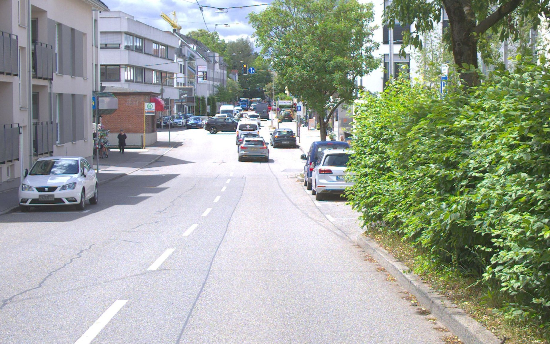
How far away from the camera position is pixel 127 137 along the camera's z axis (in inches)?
2726

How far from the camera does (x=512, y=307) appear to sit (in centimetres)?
802

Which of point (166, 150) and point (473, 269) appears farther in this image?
point (166, 150)

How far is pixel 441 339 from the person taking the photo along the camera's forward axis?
27.3 ft

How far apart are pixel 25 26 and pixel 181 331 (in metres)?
28.1

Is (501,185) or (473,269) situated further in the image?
(473,269)

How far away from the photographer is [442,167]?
397 inches

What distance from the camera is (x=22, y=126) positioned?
112ft

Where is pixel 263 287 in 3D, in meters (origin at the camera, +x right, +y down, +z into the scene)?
(-0.13, 1.29, 11.41)

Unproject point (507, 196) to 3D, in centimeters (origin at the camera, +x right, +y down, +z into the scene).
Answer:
(157, 16, 689)

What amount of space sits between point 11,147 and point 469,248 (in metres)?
24.8

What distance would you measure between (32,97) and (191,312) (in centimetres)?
2821

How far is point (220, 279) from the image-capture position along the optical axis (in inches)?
478

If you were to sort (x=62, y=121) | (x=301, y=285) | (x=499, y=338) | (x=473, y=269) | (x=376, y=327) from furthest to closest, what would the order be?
(x=62, y=121), (x=301, y=285), (x=473, y=269), (x=376, y=327), (x=499, y=338)

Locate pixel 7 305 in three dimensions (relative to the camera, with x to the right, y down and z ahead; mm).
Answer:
(-2604, 1291, 9892)

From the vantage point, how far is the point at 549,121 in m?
6.58

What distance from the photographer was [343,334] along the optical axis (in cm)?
851

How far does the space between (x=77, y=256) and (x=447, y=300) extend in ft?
21.9

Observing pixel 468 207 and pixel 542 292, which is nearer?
pixel 542 292

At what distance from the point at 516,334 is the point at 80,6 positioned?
39692 millimetres

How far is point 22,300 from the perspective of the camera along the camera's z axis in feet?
33.7

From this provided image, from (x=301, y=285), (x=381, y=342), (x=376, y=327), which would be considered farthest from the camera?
(x=301, y=285)

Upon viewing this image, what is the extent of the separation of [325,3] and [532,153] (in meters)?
37.3
